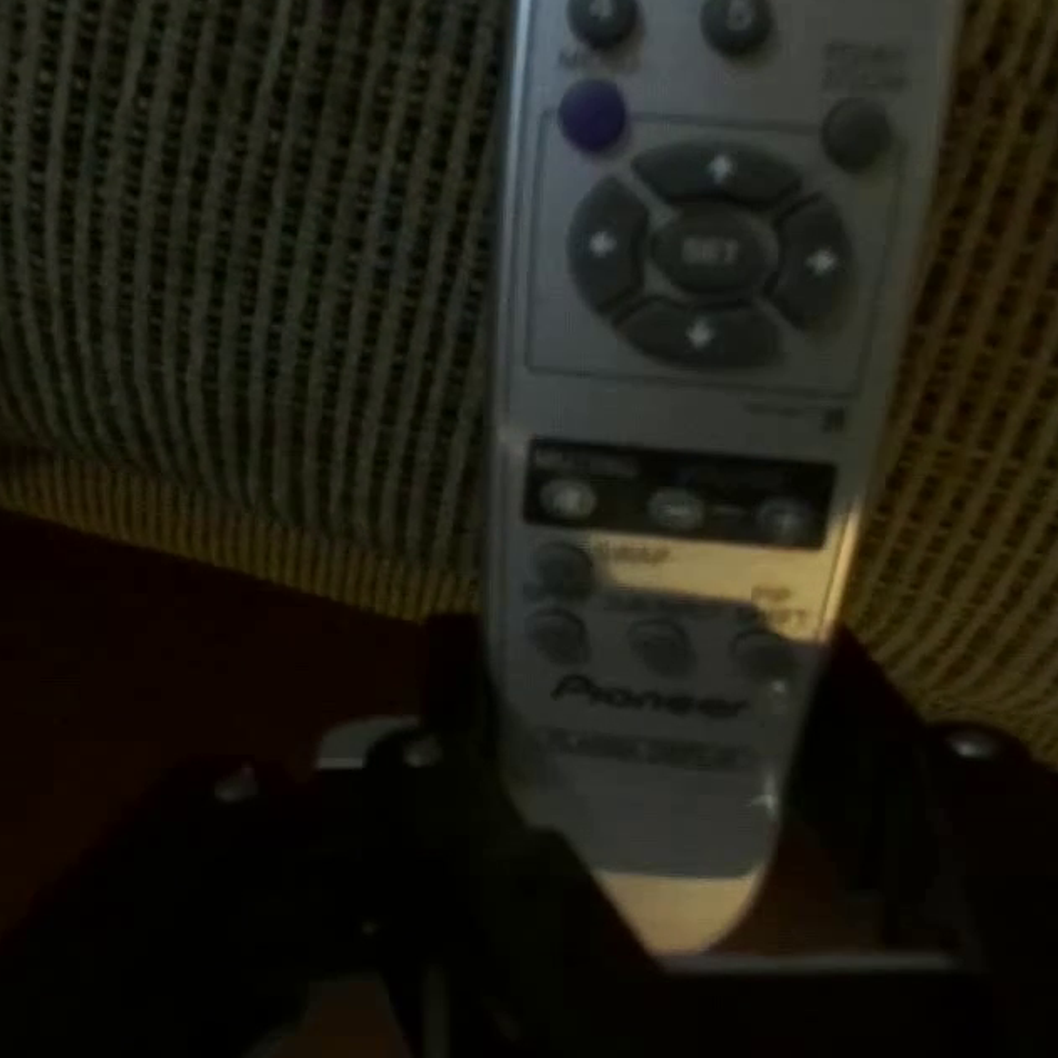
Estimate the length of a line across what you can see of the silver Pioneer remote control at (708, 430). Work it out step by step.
True size ~ 4.3 cm
Edge pixels: (491, 403), (876, 451)
Size in the image = sqrt((876 - 491)**2 + (451 - 403)**2) = 388 px
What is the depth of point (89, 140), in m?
0.186
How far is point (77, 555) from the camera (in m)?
0.404
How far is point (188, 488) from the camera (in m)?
0.247
